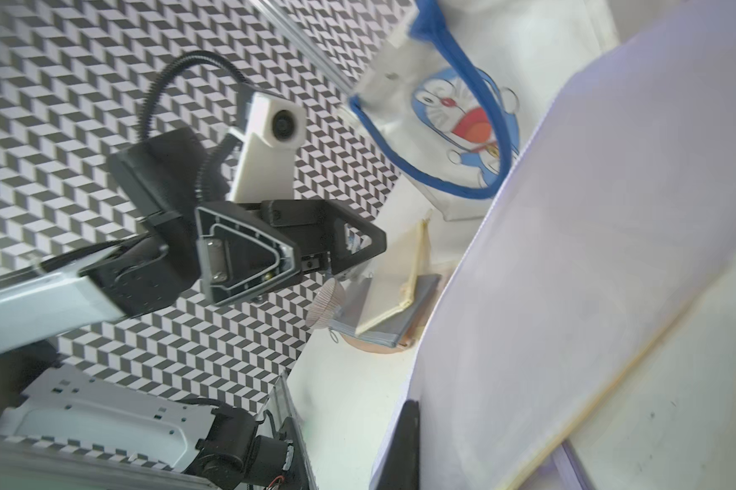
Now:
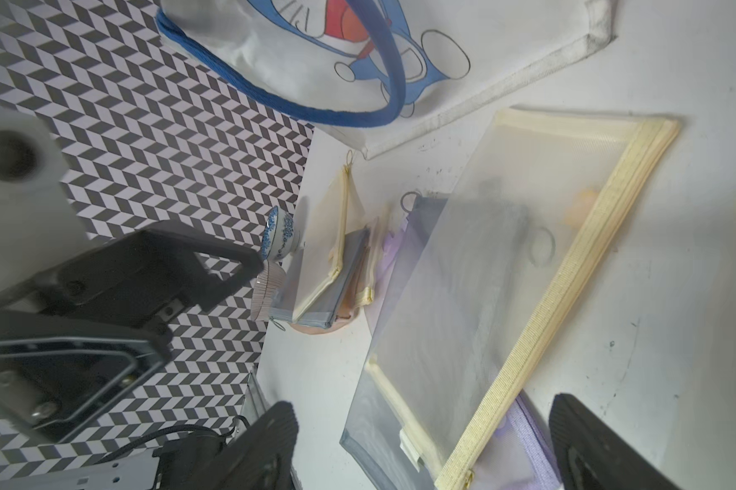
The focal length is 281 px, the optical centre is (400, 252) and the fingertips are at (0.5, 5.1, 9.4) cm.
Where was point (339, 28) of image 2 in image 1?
[464, 132]
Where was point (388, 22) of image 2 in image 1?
[510, 137]
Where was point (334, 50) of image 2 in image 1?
[453, 142]
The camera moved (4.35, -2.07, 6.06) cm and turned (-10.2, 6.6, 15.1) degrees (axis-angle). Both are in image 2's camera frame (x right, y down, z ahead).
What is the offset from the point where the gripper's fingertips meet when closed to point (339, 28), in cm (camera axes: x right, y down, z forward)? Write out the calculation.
Same point in image 1: (464, 132)
Lens distortion: small
Without the rotation = (464, 132) rotated by (10.2, -6.6, -15.1) degrees = (393, 60)
Shift in x = 393 - 339 = 54 px
Pixels from centre = 393 - 400 = -7 px
Depth = (focal length * move right - pixels from centre * move ahead) / shift = (281 * 4.35 - (-7) * 6.06) / 54 = (1222.35 - (-42.42)) / 54 = 1264.77 / 54 = 23.4 cm
Right of the camera ≈ -5.1 cm
Down from the camera ≈ -17.5 cm
From the fingertips = (right, down, depth) - fingertips = (-5.1, -17.5, 23.4) - (0.5, 5.1, 9.4) = (-5.6, -22.6, 14.0) cm
Is that point where the fingertips would close? no
